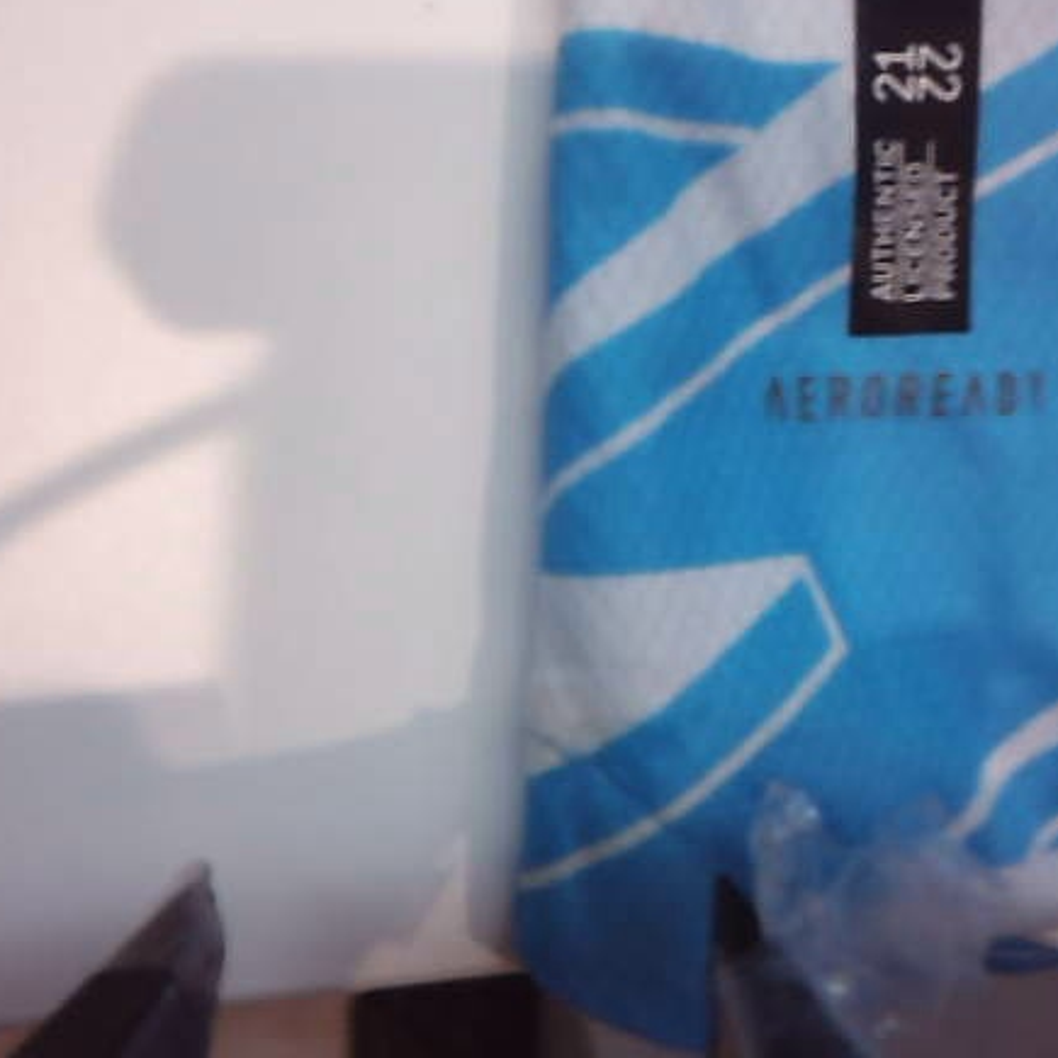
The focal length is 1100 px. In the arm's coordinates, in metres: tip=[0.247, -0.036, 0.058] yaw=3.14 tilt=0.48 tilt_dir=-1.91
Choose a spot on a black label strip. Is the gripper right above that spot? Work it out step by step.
Black label strip: pixel (915, 108)
Spot straight below the gripper: (439, 784)
Offset right in the image ≈ 0.054 m
Offset up in the image ≈ 0.080 m
Image right, in the arm's axes = (cos(yaw), sin(yaw)) = (cos(3.14), sin(3.14)) = (-1.000, 0.002)
Image up, in the arm's axes = (-sin(yaw), cos(yaw)) = (-0.002, -1.000)
Move = offset right · image right + offset up · image up = 0.054 · (-1.000, 0.002) + 0.080 · (-0.002, -1.000) = (-0.054, -0.080) m
Target = tip + move = (0.247, -0.036) + (-0.054, -0.080) = (0.193, -0.116) m
Length of the move = √((-0.054)² + (-0.080)²) = 0.097 m
Lined up (within 0.02 m)? 0.097 ≥ 0.02, so no
